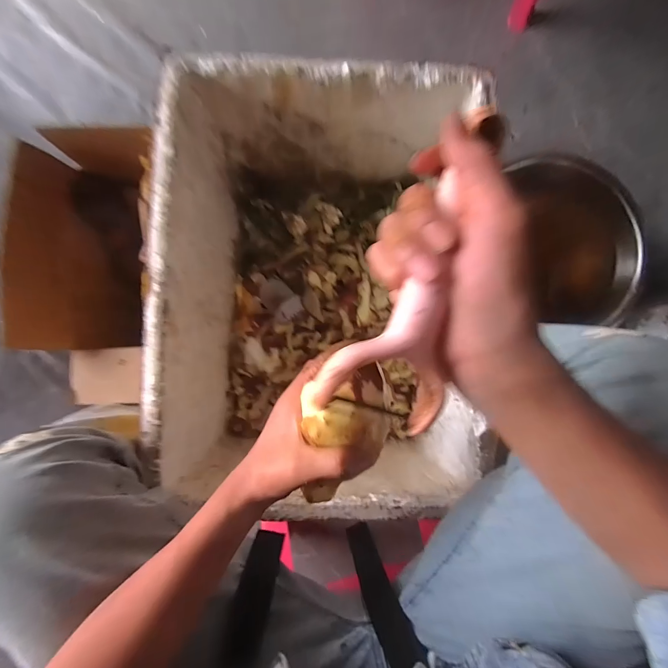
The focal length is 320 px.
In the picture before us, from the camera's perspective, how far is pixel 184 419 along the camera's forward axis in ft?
1.467

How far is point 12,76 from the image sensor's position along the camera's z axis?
736 mm

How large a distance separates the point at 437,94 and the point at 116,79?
2.464 feet

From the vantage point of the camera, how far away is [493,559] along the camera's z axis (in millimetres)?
291

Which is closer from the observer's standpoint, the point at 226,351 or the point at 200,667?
the point at 200,667

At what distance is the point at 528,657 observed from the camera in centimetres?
21.5

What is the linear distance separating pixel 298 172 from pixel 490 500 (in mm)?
614

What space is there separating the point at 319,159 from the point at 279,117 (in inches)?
4.36

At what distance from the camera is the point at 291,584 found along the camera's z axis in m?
0.320

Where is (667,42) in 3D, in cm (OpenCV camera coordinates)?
(97.7, -85.5, 95.1)

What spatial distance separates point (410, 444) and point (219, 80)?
0.674 metres

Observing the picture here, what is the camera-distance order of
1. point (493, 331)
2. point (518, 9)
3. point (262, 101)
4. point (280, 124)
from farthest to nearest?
point (518, 9), point (280, 124), point (262, 101), point (493, 331)

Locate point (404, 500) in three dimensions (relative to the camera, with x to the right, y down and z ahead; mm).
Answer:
(90, 212, 412)

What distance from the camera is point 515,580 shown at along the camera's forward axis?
278mm

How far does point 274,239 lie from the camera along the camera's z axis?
2.269 ft

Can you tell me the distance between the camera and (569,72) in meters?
0.753

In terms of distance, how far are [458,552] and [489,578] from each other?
0.099 ft

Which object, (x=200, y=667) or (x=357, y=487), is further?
(x=357, y=487)

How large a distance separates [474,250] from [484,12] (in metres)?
0.992

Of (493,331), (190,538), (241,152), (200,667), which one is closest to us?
(493,331)

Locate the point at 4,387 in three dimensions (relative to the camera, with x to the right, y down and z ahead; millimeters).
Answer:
(-721, 116, 711)

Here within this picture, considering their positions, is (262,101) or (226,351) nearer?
(262,101)

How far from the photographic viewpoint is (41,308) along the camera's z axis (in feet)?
1.627
